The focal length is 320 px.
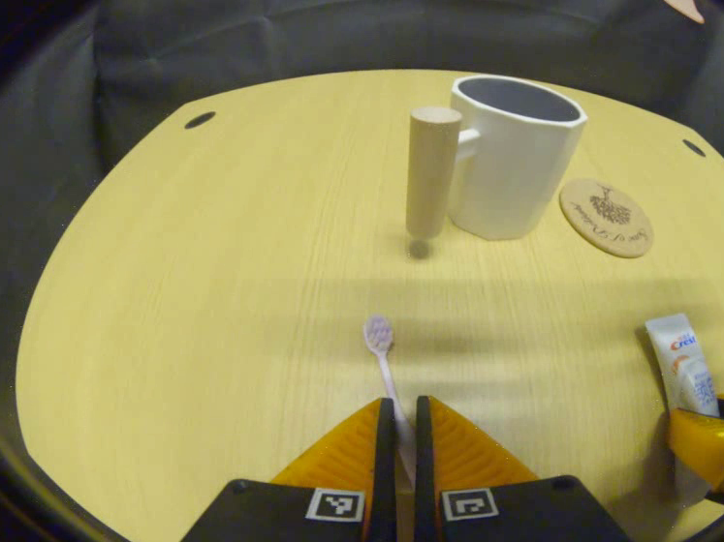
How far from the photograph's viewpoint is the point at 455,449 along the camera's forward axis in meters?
0.092

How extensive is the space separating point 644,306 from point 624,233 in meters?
0.077

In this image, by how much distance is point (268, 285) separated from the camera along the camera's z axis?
20.7 centimetres

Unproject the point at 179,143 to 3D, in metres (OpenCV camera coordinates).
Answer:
(-0.279, -0.215, 0.370)

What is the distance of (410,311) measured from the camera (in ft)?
0.608

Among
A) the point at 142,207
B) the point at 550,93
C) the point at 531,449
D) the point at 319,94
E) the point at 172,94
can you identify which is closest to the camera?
the point at 531,449

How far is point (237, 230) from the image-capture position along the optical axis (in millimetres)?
242

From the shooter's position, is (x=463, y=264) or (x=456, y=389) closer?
(x=456, y=389)

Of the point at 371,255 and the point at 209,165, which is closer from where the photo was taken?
the point at 371,255

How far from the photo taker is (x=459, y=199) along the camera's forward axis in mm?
198

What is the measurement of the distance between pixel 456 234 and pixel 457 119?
11.3cm

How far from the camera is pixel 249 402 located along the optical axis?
16.1 centimetres

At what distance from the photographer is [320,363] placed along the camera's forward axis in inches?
6.78

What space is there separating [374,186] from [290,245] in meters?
0.092

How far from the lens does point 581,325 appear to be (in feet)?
0.533

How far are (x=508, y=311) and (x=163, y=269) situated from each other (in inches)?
10.66

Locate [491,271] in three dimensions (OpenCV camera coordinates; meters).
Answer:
(0.087, 0.000, 0.194)

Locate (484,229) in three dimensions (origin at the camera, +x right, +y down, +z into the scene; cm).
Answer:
(8.4, -3.3, 20.2)

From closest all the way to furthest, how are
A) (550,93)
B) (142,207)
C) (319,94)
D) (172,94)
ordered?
(550,93) → (142,207) → (319,94) → (172,94)

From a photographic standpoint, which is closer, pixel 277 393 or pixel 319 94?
pixel 277 393

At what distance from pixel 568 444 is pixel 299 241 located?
9.38 inches

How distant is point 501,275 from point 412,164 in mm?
105

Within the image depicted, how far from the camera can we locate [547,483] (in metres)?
0.055
